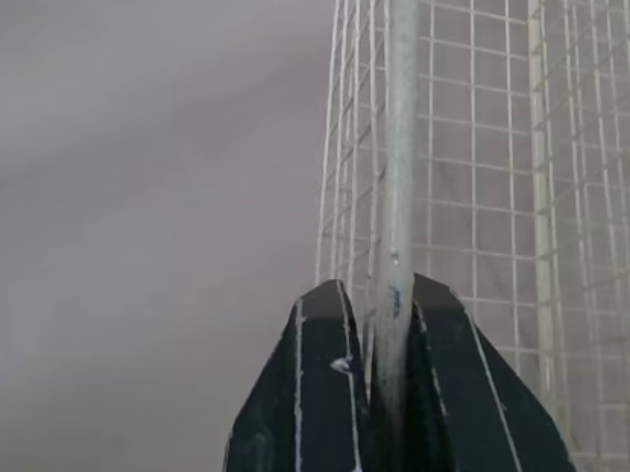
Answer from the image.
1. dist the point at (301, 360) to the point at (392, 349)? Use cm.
1.2 centimetres
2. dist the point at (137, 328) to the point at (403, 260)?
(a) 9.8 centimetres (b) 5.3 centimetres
a
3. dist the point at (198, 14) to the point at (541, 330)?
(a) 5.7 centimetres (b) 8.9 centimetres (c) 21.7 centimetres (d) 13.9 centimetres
d
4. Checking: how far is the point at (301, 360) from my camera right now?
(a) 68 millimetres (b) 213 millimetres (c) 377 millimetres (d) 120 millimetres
a
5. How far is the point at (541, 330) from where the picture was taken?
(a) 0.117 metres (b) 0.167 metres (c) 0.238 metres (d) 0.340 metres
b
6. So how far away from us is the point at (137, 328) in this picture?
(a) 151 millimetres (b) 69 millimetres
a
